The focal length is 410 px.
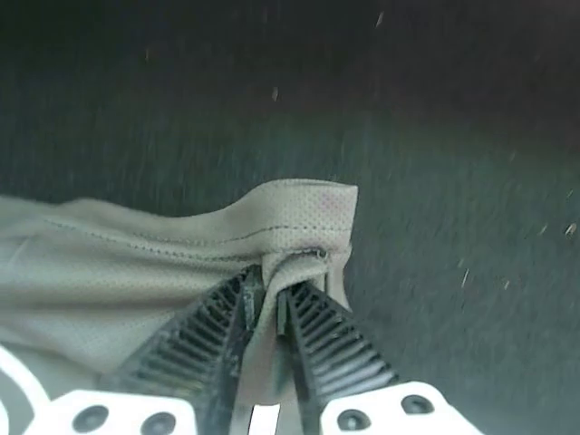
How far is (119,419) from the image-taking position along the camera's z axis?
0.070 m

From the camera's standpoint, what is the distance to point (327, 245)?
13.2 centimetres

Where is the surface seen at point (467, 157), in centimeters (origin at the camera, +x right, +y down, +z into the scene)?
(8.7, -2.6, 19.7)

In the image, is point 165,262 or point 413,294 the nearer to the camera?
point 165,262

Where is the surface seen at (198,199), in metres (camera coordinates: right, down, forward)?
(-0.037, -0.005, 0.176)

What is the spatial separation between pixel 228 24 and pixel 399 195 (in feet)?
0.363

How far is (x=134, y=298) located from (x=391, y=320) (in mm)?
106

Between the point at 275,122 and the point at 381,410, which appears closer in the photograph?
the point at 381,410

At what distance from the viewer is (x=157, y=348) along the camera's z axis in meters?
0.089

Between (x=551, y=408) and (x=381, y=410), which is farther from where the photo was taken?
(x=551, y=408)

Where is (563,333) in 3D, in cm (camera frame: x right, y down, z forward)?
(12.9, 5.6, 19.1)

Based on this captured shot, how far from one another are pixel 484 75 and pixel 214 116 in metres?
0.134

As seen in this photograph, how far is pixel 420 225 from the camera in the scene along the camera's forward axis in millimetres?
189

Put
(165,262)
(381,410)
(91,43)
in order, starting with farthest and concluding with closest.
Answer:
1. (91,43)
2. (165,262)
3. (381,410)

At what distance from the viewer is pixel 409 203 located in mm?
190

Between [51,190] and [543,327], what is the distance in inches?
8.82

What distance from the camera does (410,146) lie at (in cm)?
19.4

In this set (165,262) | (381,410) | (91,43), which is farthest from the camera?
(91,43)

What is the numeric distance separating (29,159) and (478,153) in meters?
0.200

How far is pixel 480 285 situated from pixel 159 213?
0.146 m

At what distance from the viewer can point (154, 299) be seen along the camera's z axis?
0.143 meters

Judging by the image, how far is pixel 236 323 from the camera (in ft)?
0.342

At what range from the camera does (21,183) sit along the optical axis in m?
0.168
